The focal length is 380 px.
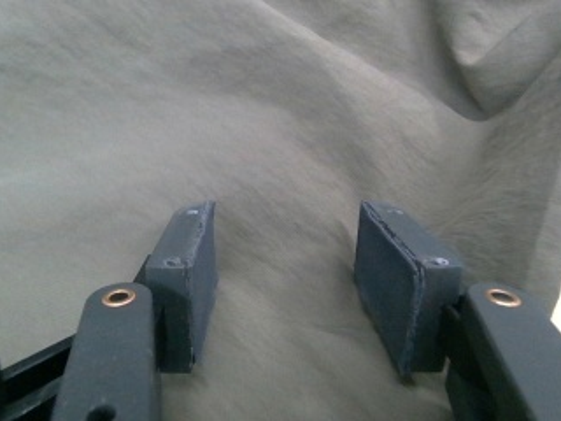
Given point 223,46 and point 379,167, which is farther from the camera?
point 223,46

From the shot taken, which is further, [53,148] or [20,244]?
[53,148]

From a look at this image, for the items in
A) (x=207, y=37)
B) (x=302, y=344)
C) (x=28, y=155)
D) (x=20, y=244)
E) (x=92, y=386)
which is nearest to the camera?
(x=92, y=386)

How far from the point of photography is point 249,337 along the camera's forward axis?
0.307 feet

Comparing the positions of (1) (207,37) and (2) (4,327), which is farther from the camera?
(1) (207,37)

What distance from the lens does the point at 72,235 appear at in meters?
0.12

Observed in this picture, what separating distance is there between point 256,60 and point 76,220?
0.10 m

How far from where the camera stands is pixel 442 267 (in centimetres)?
7.1

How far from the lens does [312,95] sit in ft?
0.49

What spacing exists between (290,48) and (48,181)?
4.22 inches

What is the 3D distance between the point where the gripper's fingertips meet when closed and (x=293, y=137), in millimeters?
45

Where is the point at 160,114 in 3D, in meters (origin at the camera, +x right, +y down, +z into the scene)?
(-0.049, -0.039, 0.151)

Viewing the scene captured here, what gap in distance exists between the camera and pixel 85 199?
125mm

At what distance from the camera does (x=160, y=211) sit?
0.12m

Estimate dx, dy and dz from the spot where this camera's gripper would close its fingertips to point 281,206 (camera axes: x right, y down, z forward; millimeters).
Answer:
(-1, -8, 5)

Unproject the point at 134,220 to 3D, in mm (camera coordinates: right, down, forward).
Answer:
(-48, 3, 121)

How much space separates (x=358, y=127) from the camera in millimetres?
141

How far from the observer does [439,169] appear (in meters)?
0.14

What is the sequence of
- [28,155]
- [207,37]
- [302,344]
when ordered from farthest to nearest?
[207,37]
[28,155]
[302,344]

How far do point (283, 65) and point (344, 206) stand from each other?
7.2 cm

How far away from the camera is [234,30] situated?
0.527 feet

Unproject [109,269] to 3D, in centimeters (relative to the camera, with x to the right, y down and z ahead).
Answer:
(-5.1, 1.8, 11.0)

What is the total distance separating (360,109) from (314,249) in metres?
0.06

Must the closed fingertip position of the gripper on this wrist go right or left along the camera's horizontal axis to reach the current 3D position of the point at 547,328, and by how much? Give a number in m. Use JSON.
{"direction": "right", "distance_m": 0.040}

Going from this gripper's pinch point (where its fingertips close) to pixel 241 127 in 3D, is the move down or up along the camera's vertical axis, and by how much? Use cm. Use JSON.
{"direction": "up", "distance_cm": 3.8}

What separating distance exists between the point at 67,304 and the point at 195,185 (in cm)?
5.2

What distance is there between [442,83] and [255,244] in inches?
4.46
